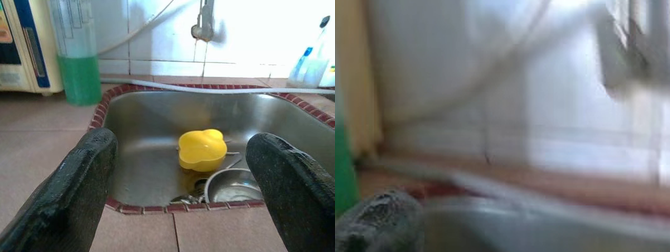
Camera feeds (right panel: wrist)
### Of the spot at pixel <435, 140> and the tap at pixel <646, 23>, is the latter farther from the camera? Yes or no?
No

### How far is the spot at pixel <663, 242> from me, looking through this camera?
Approximately 39.7 centimeters

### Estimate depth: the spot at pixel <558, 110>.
Approximately 51.4 centimeters

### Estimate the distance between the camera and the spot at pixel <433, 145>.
Approximately 59.0 centimeters

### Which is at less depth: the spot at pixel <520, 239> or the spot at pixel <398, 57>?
The spot at pixel <520, 239>

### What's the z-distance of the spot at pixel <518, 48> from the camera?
Approximately 51.5 centimeters

